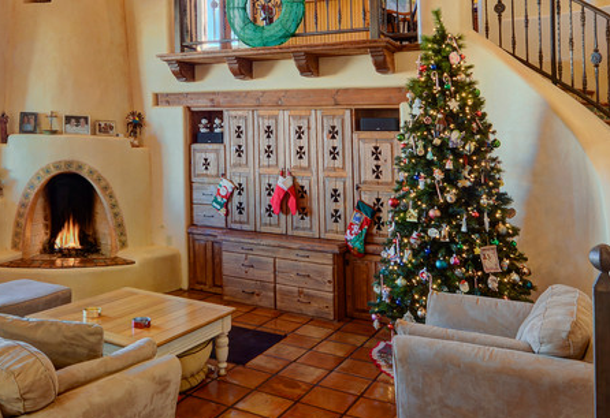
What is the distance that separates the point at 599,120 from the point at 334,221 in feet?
8.98

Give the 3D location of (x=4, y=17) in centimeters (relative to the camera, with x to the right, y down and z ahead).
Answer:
(-352, -224, 627)

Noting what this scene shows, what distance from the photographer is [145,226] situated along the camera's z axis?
6832 millimetres

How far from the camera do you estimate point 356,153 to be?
5979 mm

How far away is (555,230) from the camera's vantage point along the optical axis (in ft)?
13.8

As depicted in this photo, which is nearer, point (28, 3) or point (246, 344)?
point (246, 344)

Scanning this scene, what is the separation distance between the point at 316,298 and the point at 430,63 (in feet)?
9.40

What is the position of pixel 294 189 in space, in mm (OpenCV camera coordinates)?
(-133, -239, 6213)

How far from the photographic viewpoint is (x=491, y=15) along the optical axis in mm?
5907

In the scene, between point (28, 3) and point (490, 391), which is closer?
point (490, 391)

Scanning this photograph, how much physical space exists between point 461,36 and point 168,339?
307 centimetres

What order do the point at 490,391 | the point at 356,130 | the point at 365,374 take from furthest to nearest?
1. the point at 356,130
2. the point at 365,374
3. the point at 490,391

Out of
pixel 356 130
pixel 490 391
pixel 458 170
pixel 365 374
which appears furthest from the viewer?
pixel 356 130

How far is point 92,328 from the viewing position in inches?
111

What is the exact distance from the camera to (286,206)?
621 cm

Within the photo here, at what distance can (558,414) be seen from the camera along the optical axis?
3.01 m

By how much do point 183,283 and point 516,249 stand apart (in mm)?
4010

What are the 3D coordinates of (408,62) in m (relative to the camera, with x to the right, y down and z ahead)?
(0.98, -1.45, 5.68)

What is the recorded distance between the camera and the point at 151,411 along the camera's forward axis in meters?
2.77

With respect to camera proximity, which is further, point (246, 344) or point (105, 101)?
point (105, 101)

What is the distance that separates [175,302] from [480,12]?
12.1 feet

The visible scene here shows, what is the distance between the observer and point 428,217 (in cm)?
404

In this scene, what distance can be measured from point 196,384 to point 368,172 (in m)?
2.64
